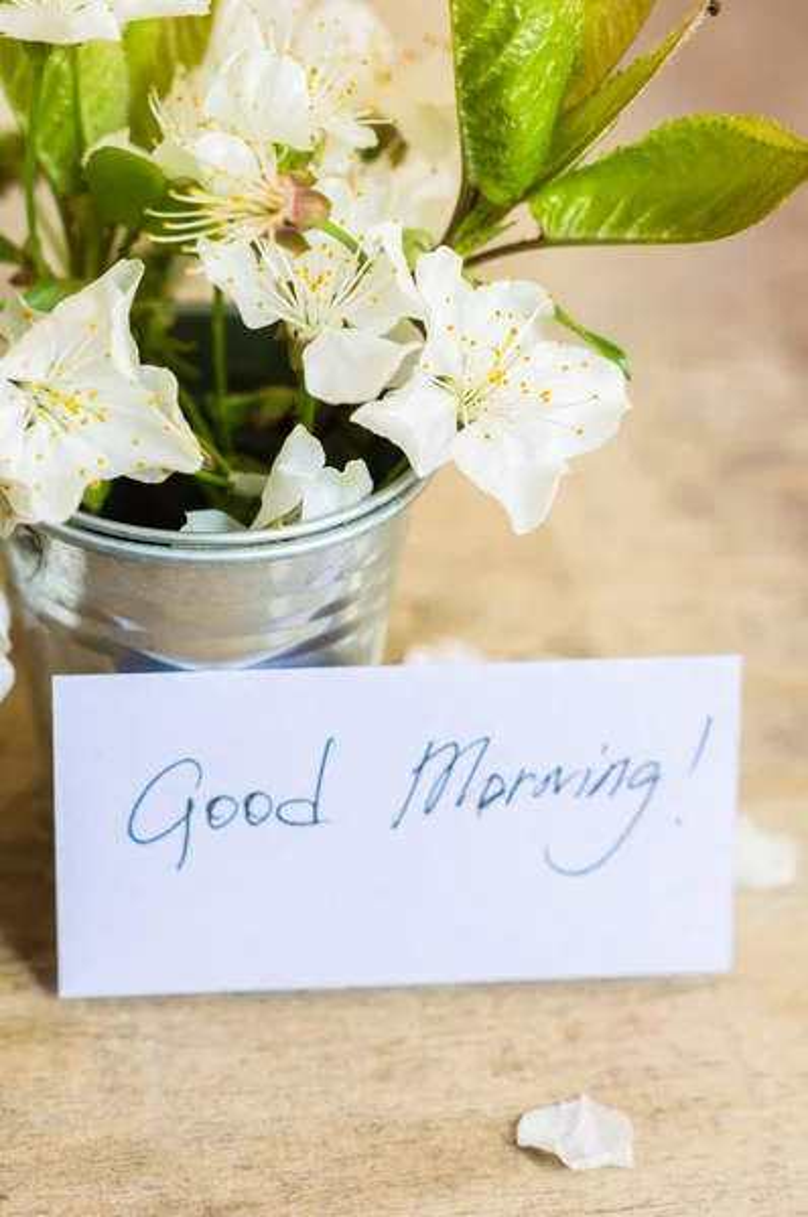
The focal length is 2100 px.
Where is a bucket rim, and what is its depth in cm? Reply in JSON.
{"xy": [238, 542], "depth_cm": 28.1}
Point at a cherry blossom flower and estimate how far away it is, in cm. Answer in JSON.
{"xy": [498, 392], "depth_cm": 28.3}
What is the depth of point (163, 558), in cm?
28.3
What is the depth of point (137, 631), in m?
0.301
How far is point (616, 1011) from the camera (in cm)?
32.6
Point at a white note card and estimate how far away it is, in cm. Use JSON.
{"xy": [396, 828], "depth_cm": 31.6}
